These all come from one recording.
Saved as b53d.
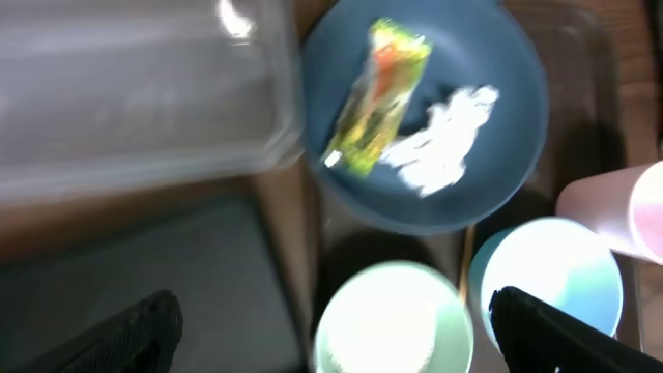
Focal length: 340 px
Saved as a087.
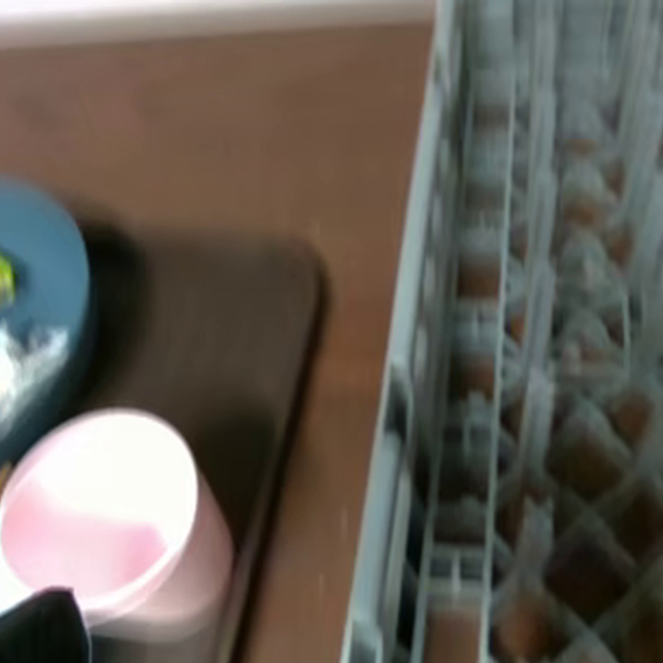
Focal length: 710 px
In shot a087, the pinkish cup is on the left.
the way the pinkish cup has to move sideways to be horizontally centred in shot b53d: left.
